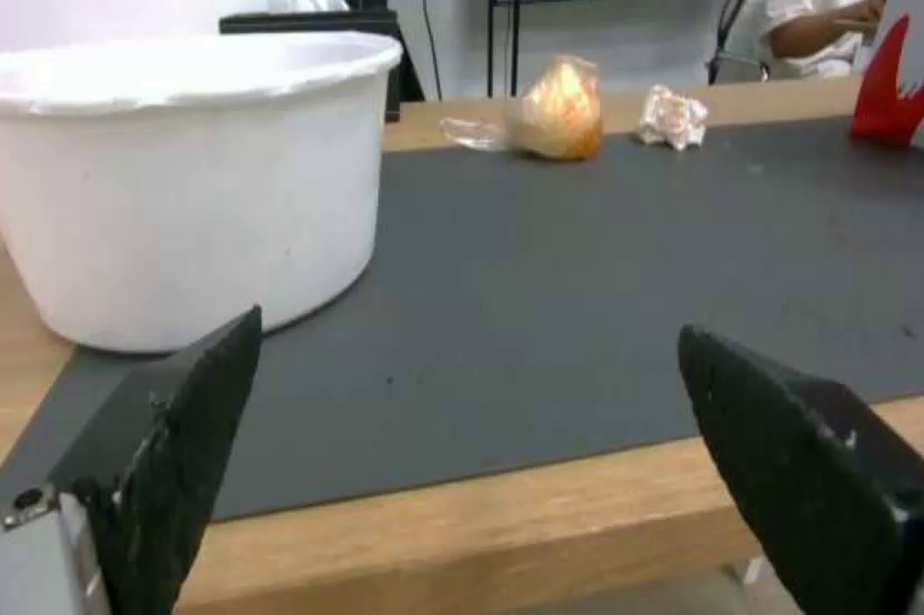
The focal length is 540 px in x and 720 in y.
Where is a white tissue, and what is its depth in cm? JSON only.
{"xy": [672, 119], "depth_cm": 51.4}
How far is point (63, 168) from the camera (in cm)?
20.3
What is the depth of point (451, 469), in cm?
19.1
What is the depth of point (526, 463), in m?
0.19
